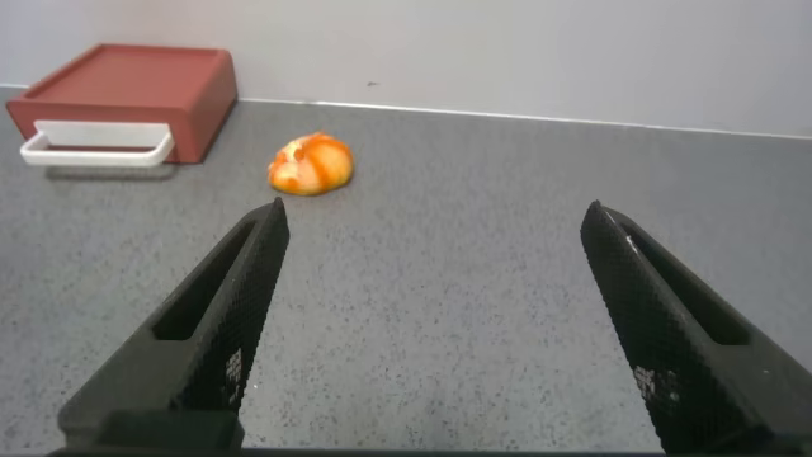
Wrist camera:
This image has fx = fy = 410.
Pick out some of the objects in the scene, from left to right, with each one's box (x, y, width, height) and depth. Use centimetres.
red box with white handle: [6, 44, 231, 122]; 47.4 cm
orange bread bun: [268, 132, 85, 63]; 48.7 cm

